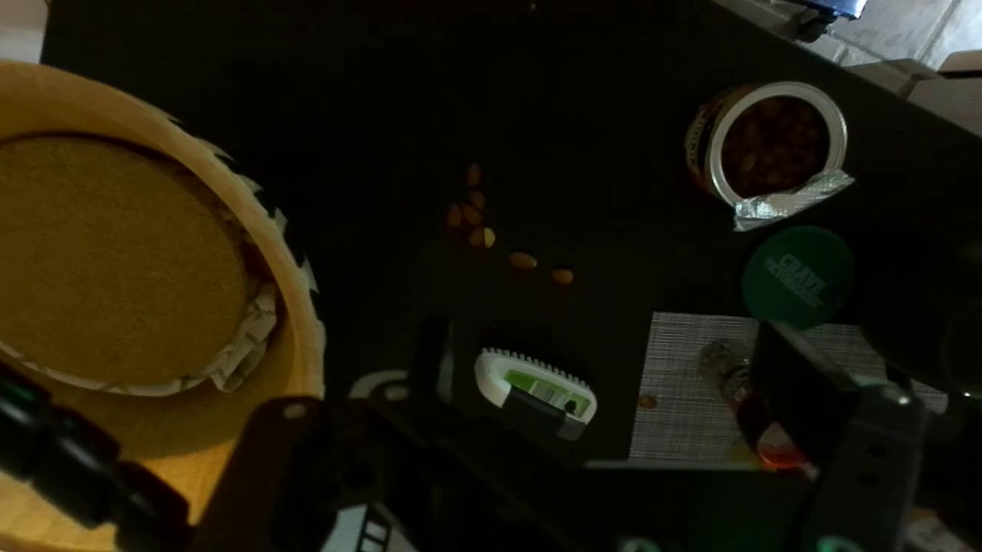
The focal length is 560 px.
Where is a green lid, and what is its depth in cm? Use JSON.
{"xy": [798, 277], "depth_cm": 44.1}
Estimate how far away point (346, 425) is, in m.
0.112
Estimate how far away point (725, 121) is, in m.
0.356
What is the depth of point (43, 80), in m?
0.271
